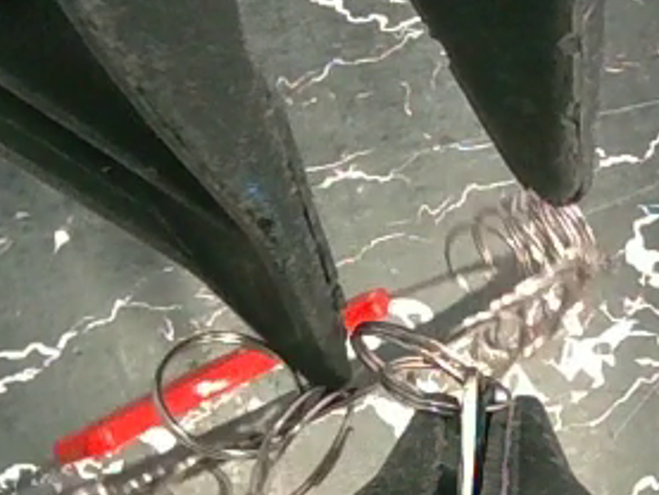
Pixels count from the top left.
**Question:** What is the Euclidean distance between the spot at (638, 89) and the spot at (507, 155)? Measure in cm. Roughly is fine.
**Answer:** approx. 27 centimeters

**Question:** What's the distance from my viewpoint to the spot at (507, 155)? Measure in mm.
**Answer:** approx. 193 millimeters

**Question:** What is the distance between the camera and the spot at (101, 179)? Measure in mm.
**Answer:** approx. 158 millimeters

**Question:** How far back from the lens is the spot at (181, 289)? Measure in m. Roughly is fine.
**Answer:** approx. 0.37 meters

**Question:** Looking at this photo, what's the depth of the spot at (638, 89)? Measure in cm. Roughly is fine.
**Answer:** approx. 44 centimeters

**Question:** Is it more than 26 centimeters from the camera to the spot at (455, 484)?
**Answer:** no

